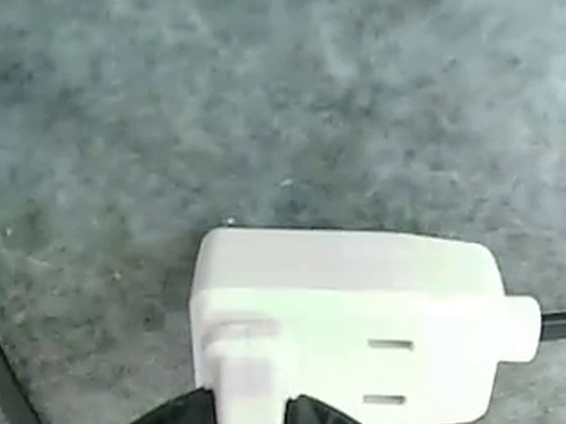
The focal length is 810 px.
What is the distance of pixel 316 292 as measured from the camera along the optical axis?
125 mm

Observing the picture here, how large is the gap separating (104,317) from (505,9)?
0.087 m

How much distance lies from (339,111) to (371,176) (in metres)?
0.012

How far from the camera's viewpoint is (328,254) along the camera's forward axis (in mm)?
129

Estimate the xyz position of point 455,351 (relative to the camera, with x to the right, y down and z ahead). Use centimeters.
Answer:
(2.8, 2.2, 12.8)

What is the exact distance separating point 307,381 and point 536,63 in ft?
0.208

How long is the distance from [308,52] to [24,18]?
1.74 inches

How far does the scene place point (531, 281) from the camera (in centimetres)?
14.4

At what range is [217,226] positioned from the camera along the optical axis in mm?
141

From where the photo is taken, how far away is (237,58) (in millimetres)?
131

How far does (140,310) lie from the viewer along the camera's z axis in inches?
5.83

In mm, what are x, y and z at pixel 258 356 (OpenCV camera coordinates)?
(-4, 23, 127)

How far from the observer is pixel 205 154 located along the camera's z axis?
0.137m

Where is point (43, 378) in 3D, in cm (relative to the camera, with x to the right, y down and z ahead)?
(-4.6, 3.2, 15.4)

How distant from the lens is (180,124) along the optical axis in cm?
13.5

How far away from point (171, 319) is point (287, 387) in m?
0.031

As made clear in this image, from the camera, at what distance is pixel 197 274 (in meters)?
0.131

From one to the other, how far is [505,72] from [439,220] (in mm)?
27
